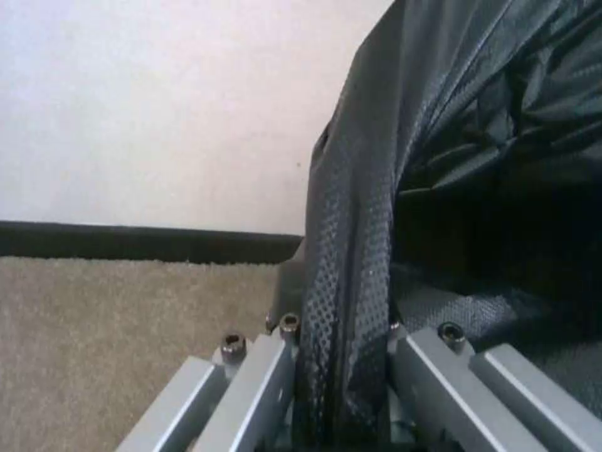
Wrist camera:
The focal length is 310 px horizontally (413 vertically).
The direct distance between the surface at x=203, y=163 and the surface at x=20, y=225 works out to 0.28 meters.
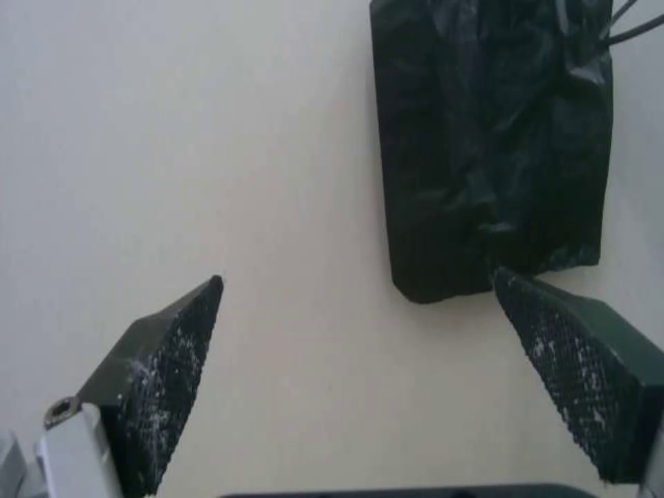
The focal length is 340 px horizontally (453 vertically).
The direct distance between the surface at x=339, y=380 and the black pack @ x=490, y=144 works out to 0.32 meters.
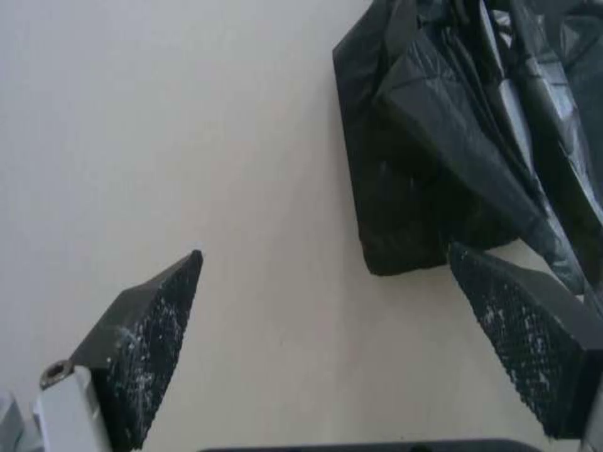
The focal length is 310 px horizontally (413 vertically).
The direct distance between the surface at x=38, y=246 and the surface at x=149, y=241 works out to 0.15 meters.
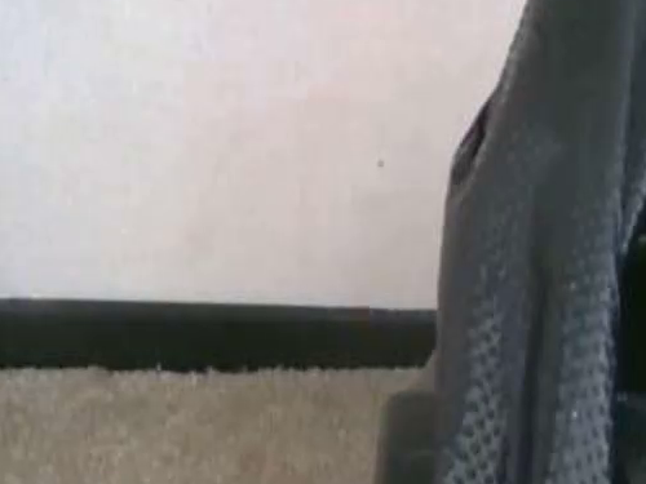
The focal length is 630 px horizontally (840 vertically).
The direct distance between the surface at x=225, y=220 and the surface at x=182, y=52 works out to 0.11 meters.
